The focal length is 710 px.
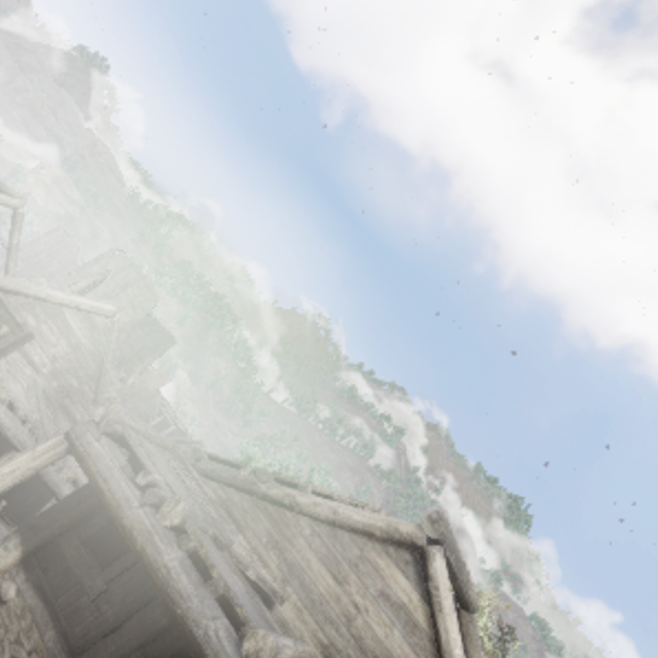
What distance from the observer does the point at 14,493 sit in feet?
80.8

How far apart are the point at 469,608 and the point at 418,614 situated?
4.36 m

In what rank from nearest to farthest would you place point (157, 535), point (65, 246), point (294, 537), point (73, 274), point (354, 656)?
1. point (157, 535)
2. point (354, 656)
3. point (294, 537)
4. point (73, 274)
5. point (65, 246)

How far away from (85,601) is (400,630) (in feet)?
17.0

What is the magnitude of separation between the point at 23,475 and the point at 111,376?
30496mm

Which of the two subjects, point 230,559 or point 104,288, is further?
point 104,288

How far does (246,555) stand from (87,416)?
13.8 meters

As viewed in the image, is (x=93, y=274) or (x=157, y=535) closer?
(x=157, y=535)

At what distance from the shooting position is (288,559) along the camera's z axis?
1290cm

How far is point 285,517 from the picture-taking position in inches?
521

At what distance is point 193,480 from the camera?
13.7 metres

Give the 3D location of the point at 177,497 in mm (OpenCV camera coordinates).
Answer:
(-2270, 2394, 11251)

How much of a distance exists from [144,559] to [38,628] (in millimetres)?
3072

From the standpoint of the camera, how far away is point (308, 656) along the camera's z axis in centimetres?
1167

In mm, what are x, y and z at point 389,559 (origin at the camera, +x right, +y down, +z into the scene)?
(1007, 3658, 12548)

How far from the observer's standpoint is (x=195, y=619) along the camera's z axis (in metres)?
10.2

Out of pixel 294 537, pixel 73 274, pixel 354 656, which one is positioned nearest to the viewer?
pixel 354 656

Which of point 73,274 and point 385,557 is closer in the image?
point 385,557

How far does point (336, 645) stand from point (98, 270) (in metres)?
34.5

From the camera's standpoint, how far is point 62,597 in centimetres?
1277

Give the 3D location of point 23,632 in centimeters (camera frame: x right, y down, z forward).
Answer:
(-493, 471, 1254)

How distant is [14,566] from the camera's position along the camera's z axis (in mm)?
13102

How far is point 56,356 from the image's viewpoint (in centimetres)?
2287
